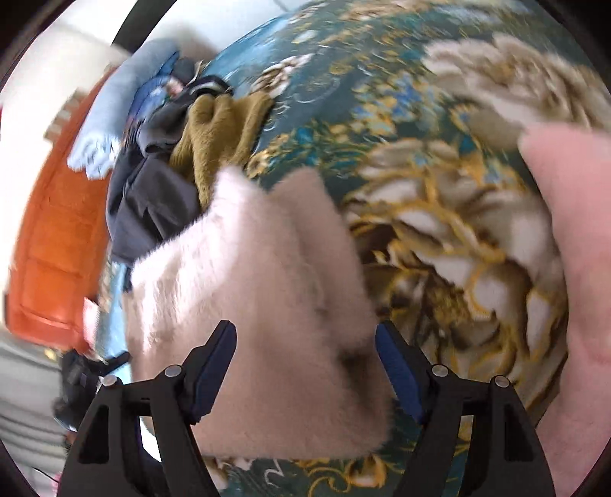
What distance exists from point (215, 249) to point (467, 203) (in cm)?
19.2

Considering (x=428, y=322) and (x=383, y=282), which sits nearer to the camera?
(x=428, y=322)

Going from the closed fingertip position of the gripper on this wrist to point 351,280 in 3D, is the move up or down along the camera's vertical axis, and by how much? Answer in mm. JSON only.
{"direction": "up", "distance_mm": 27}

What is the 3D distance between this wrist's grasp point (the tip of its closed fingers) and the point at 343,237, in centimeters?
6.3

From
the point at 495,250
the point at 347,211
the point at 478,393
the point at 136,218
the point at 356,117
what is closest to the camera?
the point at 478,393

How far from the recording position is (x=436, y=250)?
13.3cm

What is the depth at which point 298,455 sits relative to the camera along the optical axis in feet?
0.330

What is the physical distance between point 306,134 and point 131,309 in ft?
1.001

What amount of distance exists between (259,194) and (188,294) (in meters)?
0.109

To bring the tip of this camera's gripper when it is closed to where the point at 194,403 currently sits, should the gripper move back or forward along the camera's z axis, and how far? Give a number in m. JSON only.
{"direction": "back", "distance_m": 0.068}

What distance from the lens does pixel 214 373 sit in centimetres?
8.3

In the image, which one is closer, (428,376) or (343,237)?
(428,376)

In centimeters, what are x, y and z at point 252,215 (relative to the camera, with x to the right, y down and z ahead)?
(-3.6, -3.3, 15.5)

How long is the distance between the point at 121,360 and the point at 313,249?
11.00 inches

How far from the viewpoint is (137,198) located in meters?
0.247

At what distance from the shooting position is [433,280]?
12.9 centimetres

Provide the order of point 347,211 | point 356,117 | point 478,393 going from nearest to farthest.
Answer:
point 478,393, point 347,211, point 356,117

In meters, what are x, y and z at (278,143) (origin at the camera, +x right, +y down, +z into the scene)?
(-0.032, -0.146, 0.259)

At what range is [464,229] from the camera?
0.124 metres

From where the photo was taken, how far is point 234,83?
46.6 cm

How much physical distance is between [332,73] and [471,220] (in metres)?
0.275

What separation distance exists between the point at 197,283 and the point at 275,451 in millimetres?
145

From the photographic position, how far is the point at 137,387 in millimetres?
62

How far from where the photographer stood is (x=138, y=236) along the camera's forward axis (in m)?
0.247

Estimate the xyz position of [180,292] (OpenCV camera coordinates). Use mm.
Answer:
(-116, 27, 197)

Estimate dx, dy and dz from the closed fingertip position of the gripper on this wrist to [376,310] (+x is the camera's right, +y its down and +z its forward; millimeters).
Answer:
(46, -6, 17)

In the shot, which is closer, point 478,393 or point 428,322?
point 478,393
